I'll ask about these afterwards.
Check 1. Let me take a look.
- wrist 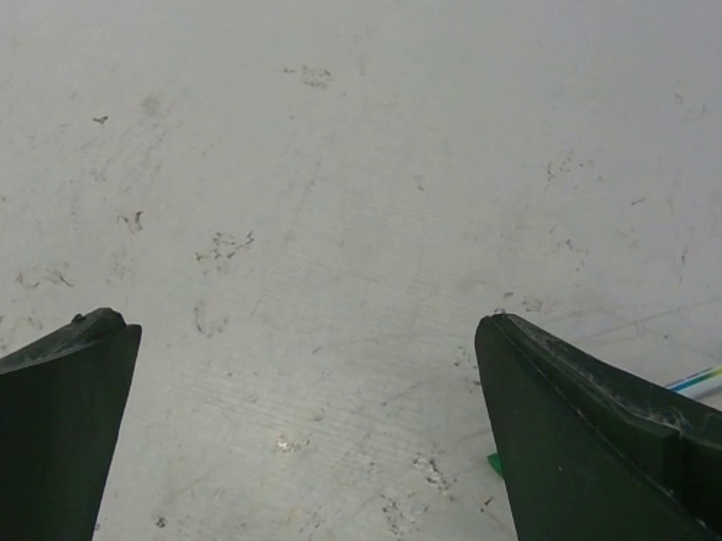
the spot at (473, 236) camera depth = 14.8 in.
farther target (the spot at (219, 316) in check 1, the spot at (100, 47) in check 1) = The spot at (100, 47) in check 1.
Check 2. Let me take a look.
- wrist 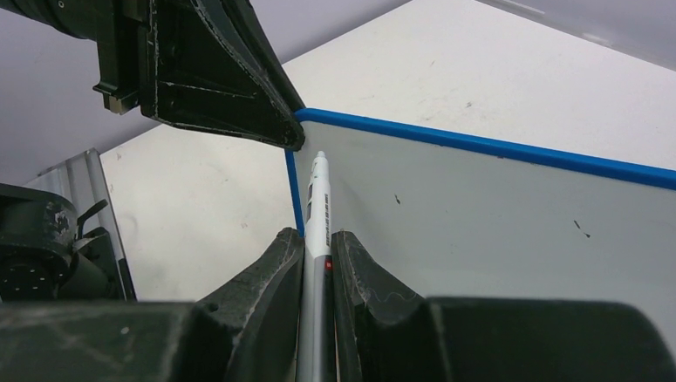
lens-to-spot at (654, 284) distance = 6.4 in.
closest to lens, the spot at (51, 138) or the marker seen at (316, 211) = The marker seen at (316, 211).
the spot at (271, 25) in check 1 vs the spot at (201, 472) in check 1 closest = The spot at (201, 472) in check 1.
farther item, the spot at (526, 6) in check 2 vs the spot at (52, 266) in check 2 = The spot at (526, 6) in check 2.
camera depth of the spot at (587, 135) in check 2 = 17.8 in.
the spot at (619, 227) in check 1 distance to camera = 14.5 in.
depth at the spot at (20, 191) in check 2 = 12.5 in.
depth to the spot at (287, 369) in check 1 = 13.8 in.
